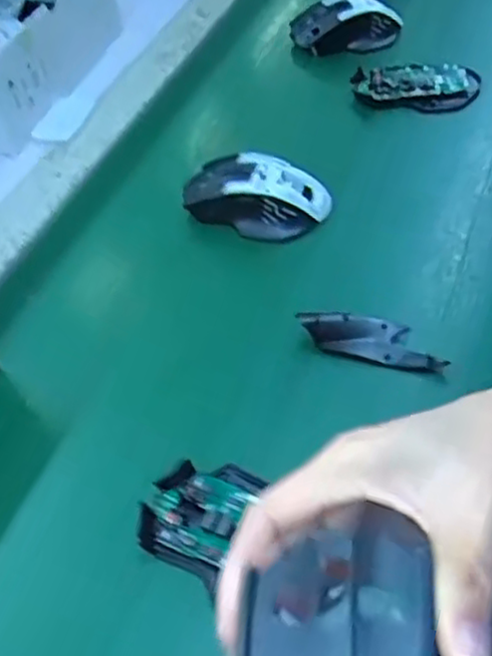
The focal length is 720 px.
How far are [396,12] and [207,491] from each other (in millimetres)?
568

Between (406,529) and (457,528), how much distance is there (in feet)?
0.061

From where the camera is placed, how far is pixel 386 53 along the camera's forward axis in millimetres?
703

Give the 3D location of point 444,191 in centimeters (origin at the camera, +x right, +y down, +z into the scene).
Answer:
(15.7, -10.7, 56.2)

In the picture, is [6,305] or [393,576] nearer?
[393,576]

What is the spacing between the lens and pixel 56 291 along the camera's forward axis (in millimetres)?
1088

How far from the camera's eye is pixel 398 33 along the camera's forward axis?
2.333ft

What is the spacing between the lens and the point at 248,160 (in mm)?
564

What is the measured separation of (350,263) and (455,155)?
6.40 inches

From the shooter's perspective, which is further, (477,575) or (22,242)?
(22,242)

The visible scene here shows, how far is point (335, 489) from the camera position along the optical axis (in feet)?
0.787

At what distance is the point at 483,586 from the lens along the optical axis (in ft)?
0.665

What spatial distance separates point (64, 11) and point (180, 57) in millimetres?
120

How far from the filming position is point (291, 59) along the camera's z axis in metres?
0.735

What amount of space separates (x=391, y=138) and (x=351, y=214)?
0.288ft

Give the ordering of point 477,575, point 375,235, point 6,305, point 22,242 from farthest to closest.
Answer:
point 6,305 → point 375,235 → point 22,242 → point 477,575

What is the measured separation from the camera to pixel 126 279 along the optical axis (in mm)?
1212

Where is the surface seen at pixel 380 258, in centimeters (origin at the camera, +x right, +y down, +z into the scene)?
(12.7, -6.5, 67.1)

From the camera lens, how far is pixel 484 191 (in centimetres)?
56.1

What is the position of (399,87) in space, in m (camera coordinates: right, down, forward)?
(0.139, -0.217, 0.645)

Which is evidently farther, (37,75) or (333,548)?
(37,75)

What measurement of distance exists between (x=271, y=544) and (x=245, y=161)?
388mm

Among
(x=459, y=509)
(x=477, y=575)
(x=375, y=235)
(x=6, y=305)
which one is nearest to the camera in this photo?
(x=477, y=575)
